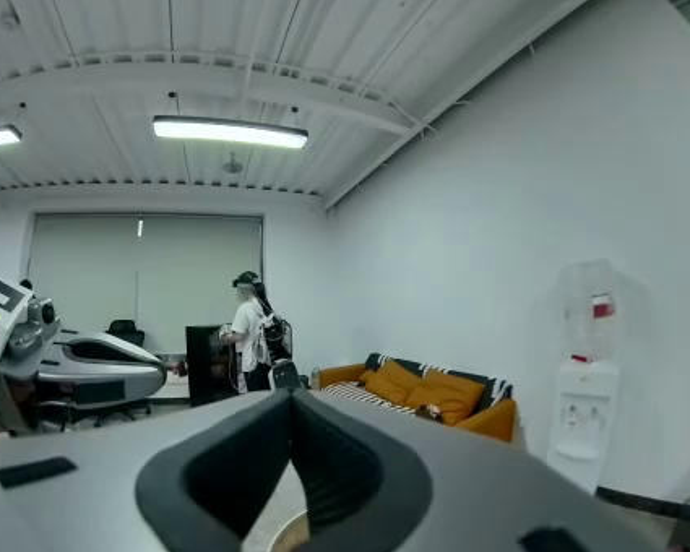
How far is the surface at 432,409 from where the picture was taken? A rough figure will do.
about 159 centimetres
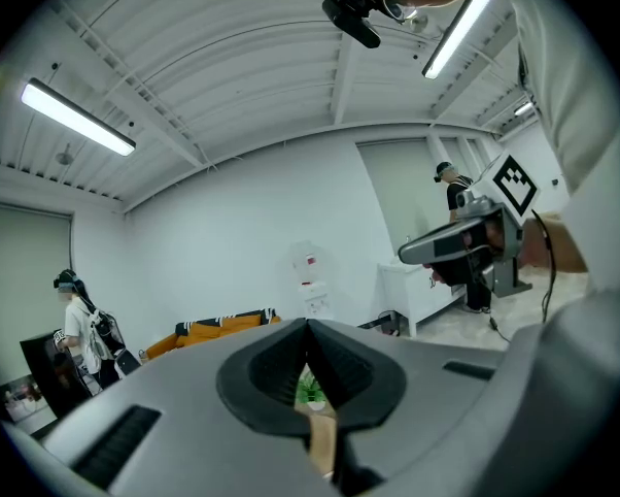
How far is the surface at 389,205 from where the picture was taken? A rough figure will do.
about 218 centimetres
